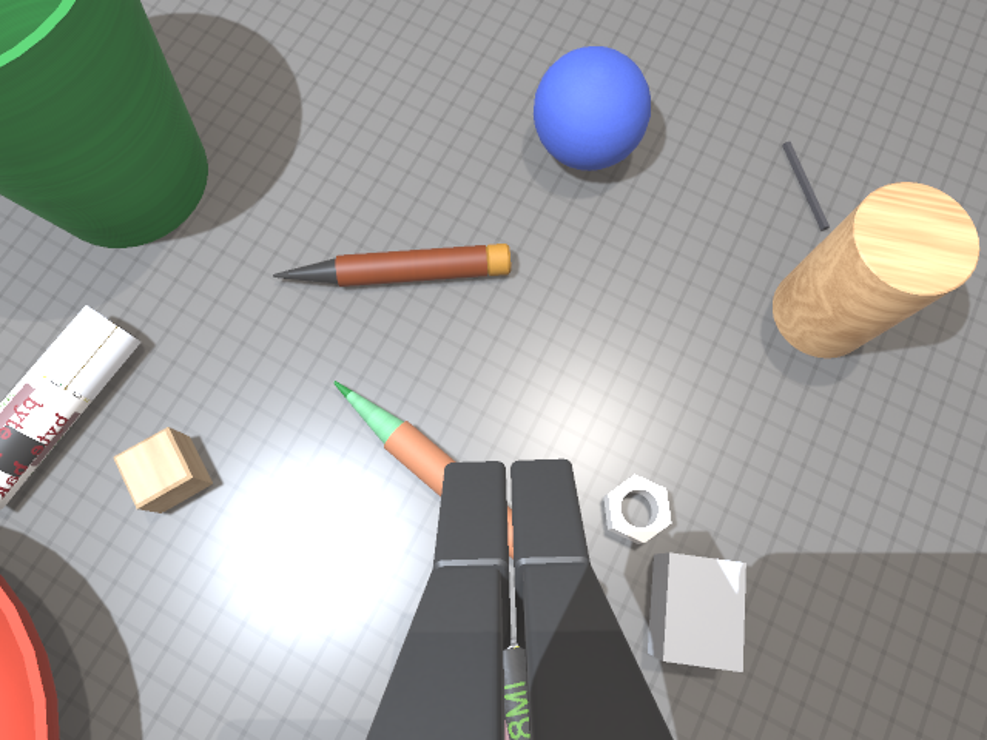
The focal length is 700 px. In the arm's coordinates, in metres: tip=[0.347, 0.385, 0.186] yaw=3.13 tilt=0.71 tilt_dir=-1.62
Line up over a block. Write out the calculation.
Block: at (697, 611)
Where the gripper would land if lowered vertically: (498, 536)
Gap right in the image ~ 0.058 m
Gap up in the image ~ -0.024 m
Image right, in the arm's axes = (cos(yaw), sin(yaw)) = (cos(3.13), sin(3.13)) = (-1.000, 0.012)
Image up, in the arm's axes = (-sin(yaw), cos(yaw)) = (-0.012, -1.000)
Move = gap right * image right + gap up * image up = 0.058 * (-1.000, 0.012) + (-0.024) * (-0.012, -1.000) = (-0.058, 0.025) m
Goal = tip + move = (0.347, 0.385) + (-0.058, 0.025) = (0.289, 0.410) m
Length of the move = sqrt((-0.058)**2 + 0.025**2) = 0.063 m
Lined up before moving (within 0.02 m)? 0.063 >= 0.02, so no
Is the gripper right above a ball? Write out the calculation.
Ball: at (592, 108)
Where the gripper would land if lowered vertically: (498, 536)
Gap right in the image ~ 0.036 m
Gap up in the image ~ 0.138 m
Image right, in the arm's axes = (cos(yaw), sin(yaw)) = (cos(3.13), sin(3.13)) = (-1.000, 0.012)
Image up, in the arm's axes = (-sin(yaw), cos(yaw)) = (-0.012, -1.000)
Move = gap right * image right + gap up * image up = 0.036 * (-1.000, 0.012) + 0.138 * (-0.012, -1.000) = (-0.038, -0.138) m
Goal = tip + move = (0.347, 0.385) + (-0.038, -0.138) = (0.309, 0.247) m
Length of the move = sqrt((-0.038)**2 + (-0.138)**2) = 0.143 m
Lined up (within 0.02 m)? 0.143 >= 0.02, so no
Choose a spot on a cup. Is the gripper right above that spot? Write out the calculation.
Cup: at (94, 122)
Where the gripper would land if lowered vertically: (498, 536)
Gap right in the image ~ -0.111 m
Gap up in the image ~ 0.114 m
Image right, in the arm's axes = (cos(yaw), sin(yaw)) = (cos(3.13), sin(3.13)) = (-1.000, 0.012)
Image up, in the arm's axes = (-sin(yaw), cos(yaw)) = (-0.012, -1.000)
Move = gap right * image right + gap up * image up = -0.111 * (-1.000, 0.012) + 0.114 * (-0.012, -1.000) = (0.110, -0.115) m
Goal = tip + move = (0.347, 0.385) + (0.110, -0.115) = (0.457, 0.270) m
Length of the move = sqrt(0.110**2 + (-0.115)**2) = 0.159 m
Lined up (within 0.02 m)? 0.159 >= 0.02, so no
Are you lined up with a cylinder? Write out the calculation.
Cylinder: at (876, 270)
Where the gripper would land if lowered vertically: (498, 536)
Gap right in the image ~ 0.108 m
Gap up in the image ~ 0.067 m
Image right, in the arm's axes = (cos(yaw), sin(yaw)) = (cos(3.13), sin(3.13)) = (-1.000, 0.012)
Image up, in the arm's axes = (-sin(yaw), cos(yaw)) = (-0.012, -1.000)
Move = gap right * image right + gap up * image up = 0.108 * (-1.000, 0.012) + 0.067 * (-0.012, -1.000) = (-0.109, -0.066) m
Goal = tip + move = (0.347, 0.385) + (-0.109, -0.066) = (0.238, 0.319) m
Length of the move = sqrt((-0.109)**2 + (-0.066)**2) = 0.127 m
Lined up (within 0.02 m)? 0.127 >= 0.02, so no
